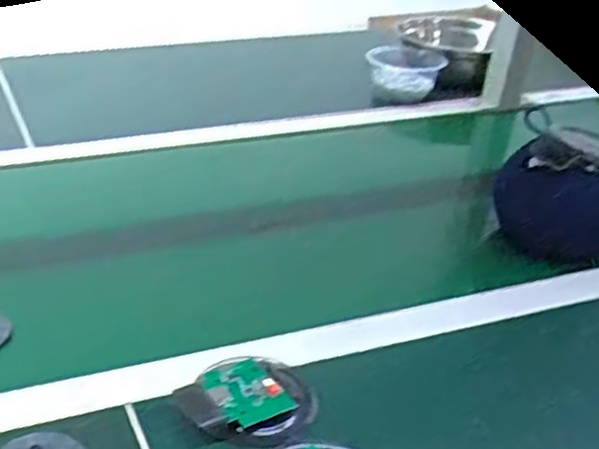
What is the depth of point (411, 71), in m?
1.006
